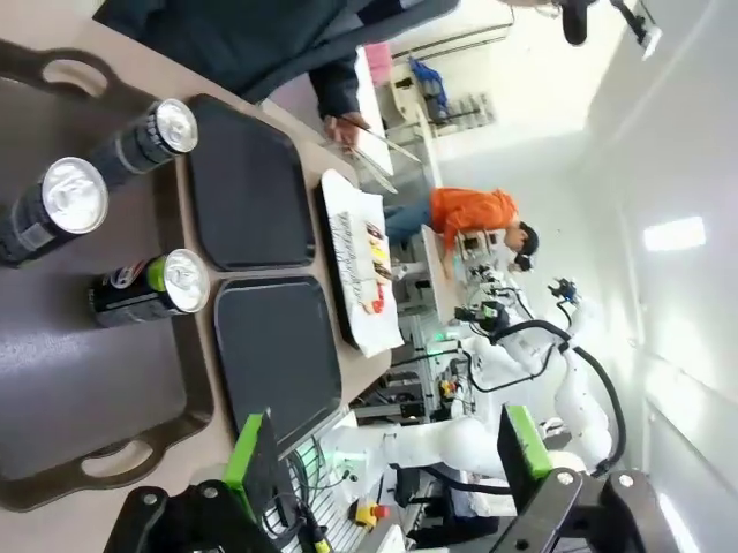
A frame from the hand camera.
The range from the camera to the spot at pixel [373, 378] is 1.029 meters.
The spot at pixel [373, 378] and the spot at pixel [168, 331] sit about 0.667 meters from each other.
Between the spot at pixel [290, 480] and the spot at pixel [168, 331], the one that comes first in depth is the spot at pixel [168, 331].
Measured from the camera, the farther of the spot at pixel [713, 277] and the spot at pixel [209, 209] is the spot at pixel [713, 277].
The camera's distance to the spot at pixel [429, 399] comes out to 2.812 meters.
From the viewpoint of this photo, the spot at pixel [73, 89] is 0.306 meters away.
